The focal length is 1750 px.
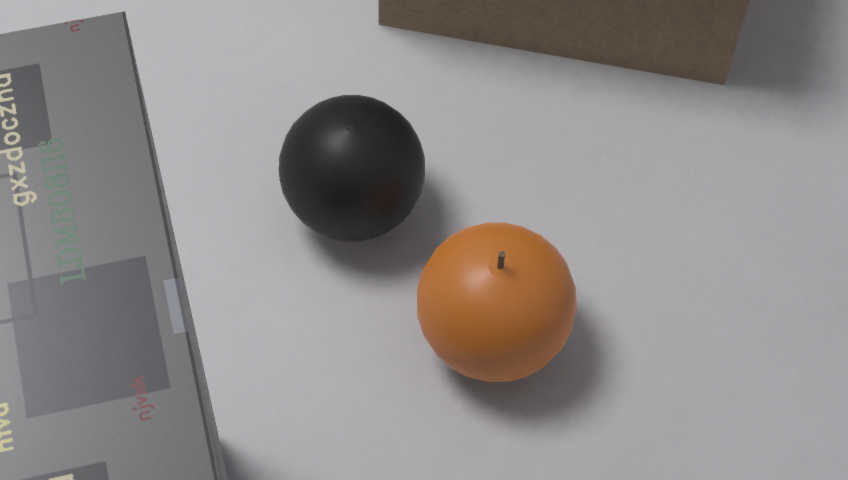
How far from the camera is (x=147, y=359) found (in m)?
0.397

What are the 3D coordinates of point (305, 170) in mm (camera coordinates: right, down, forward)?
(-47, -27, 690)

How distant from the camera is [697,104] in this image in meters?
0.768

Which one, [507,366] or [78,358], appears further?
[507,366]

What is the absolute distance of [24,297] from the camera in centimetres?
40.4

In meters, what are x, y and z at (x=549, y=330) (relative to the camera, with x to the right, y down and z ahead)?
(0.048, 0.034, 0.664)

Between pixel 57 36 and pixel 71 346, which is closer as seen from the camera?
pixel 71 346

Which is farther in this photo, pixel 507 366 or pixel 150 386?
pixel 507 366

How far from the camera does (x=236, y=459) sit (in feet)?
2.241

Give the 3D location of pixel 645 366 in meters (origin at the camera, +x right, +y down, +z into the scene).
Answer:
(0.089, 0.051, 0.705)

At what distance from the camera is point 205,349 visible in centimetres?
70.6

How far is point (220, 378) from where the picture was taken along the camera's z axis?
700 millimetres

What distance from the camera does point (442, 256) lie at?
0.673 meters

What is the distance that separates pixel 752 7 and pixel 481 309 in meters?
0.228

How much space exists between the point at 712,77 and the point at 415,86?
130 mm

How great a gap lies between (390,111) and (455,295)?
0.087 metres

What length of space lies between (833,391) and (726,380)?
0.140ft

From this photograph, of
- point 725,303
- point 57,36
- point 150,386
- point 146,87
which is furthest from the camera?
point 146,87

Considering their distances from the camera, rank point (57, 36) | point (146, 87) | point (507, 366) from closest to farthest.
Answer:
point (57, 36)
point (507, 366)
point (146, 87)

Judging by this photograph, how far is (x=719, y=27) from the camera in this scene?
73.7 centimetres

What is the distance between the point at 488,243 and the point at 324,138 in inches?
3.08

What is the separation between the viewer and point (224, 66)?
77.3 centimetres

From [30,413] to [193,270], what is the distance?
0.335 meters
